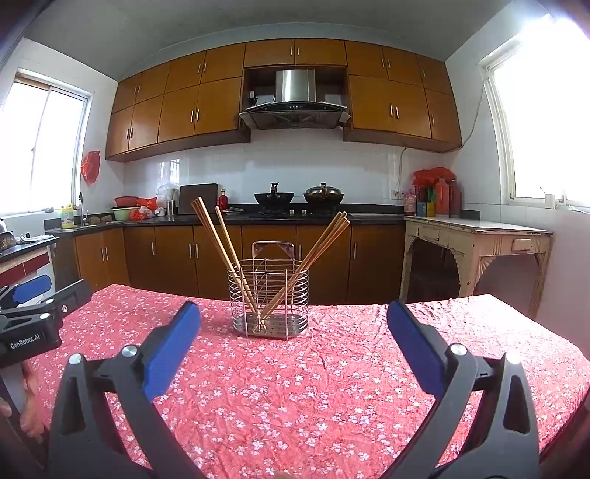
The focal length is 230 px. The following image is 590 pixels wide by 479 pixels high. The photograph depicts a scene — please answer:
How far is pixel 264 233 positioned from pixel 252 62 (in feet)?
4.948

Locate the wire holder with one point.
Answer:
(269, 299)

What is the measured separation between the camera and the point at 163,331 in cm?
7.9

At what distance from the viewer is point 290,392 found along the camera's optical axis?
25.1 centimetres

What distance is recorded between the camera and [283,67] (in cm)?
153.0

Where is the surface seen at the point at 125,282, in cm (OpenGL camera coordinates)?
(-148.3, -36.7, -156.9)

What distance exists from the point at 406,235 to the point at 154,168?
247.8 cm

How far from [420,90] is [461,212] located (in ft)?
3.838

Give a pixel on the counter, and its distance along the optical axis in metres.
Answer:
(332,387), 0.259 metres

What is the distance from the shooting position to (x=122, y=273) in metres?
1.531

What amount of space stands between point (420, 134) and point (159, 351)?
2.065 m

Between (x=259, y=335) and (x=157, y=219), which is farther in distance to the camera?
(x=157, y=219)

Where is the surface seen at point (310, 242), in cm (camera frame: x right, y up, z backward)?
(11.1, -1.3, -151.3)

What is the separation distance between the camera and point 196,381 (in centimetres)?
25.3

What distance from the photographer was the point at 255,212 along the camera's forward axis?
6.293ft

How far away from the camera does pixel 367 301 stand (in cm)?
157.6

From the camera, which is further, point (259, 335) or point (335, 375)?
point (259, 335)

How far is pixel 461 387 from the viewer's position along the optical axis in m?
0.045

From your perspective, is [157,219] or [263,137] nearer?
[157,219]
